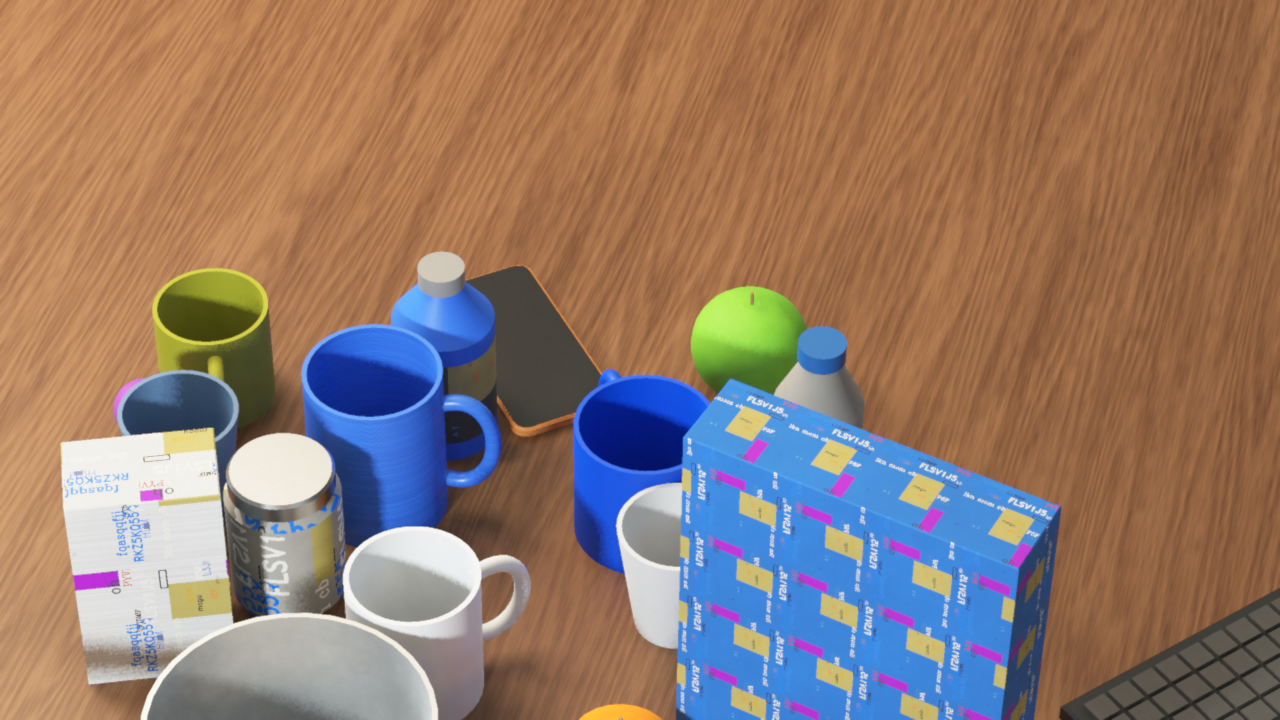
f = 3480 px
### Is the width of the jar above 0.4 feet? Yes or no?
no

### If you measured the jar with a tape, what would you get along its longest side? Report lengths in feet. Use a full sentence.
Based on the photo, the length of the jar is estimated at 0.4 feet.

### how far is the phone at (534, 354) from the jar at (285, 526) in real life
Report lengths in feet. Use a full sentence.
The 3D distance between the jar at (285, 526) and the phone at (534, 354) comes to 1.0 feet.

